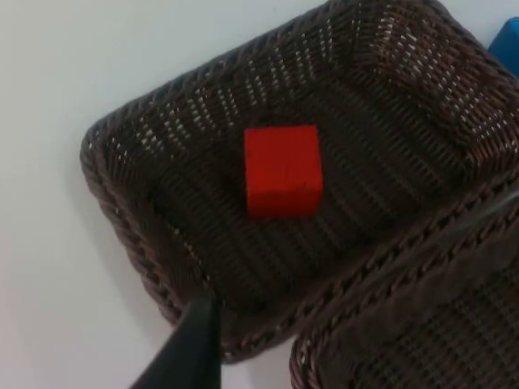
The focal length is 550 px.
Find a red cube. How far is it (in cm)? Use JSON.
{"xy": [280, 171], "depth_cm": 36.4}
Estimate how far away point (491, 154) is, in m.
0.413
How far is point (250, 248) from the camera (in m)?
0.397
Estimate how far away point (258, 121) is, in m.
0.443
